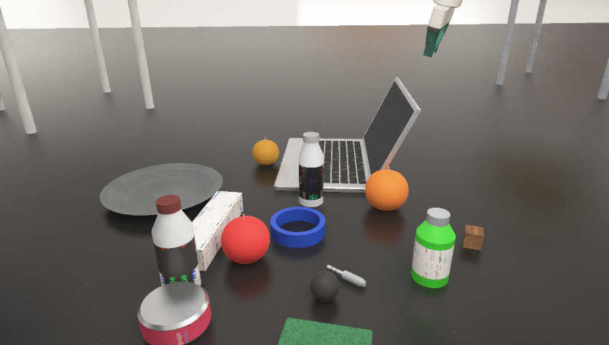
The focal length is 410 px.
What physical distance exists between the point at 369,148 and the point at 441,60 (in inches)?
65.25

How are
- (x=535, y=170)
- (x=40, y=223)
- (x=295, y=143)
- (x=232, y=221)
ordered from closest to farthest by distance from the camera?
(x=232, y=221) < (x=40, y=223) < (x=535, y=170) < (x=295, y=143)

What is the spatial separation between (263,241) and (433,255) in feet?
0.79

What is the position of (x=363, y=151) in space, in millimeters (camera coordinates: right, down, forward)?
(150, -54, 1025)

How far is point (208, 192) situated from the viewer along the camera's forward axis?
81.5 cm

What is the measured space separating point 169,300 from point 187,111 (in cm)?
102.9

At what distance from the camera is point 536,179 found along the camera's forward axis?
35.20 inches

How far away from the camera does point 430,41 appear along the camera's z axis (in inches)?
30.54

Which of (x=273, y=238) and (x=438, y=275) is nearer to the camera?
(x=438, y=275)

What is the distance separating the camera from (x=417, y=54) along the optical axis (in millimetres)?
2603

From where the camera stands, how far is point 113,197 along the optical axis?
80.2 cm

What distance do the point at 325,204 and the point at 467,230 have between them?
10.41 inches

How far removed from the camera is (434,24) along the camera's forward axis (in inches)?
29.34

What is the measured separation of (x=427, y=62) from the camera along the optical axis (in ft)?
7.69

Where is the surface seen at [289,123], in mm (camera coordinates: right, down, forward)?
(-49, -153, 1280)

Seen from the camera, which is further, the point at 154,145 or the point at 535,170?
the point at 154,145

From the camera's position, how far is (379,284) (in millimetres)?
578
